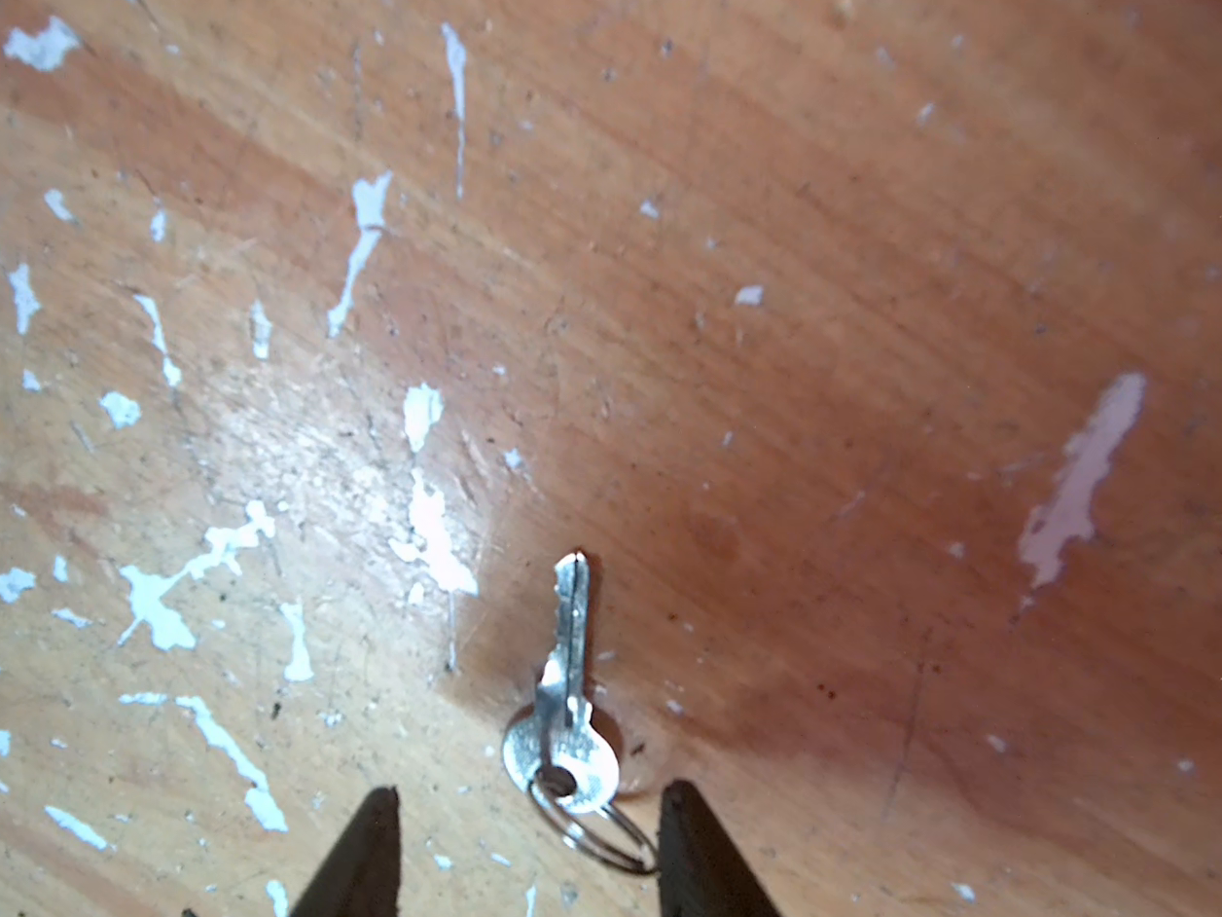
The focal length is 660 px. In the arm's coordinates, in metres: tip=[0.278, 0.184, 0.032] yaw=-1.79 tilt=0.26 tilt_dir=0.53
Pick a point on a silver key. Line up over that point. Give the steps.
Silver key: pixel (564, 689)
Going straight down, the gripper lands at: (542, 731)
Error right in the picture ≈ 0.004 m
Error up in the picture ≈ 0.009 m
Picture right, in the arm's axes = (cos(yaw), sin(yaw)) = (cos(-1.79), sin(-1.79)) = (-0.217, -0.976)
Picture up, in the arm's axes = (-sin(yaw), cos(yaw)) = (0.976, -0.217)
Move = error right × picture right + error up × picture up = 0.004 × (-0.217, -0.976) + 0.009 × (0.976, -0.217) = (0.008, -0.006) m
Target = tip + move = (0.278, 0.184) + (0.008, -0.006) = (0.286, 0.178) m
Distance to move = √(0.008² + (-0.006)²) = 0.010 m
Lined up already (within 0.02 m)? 0.010 < 0.02, so yes
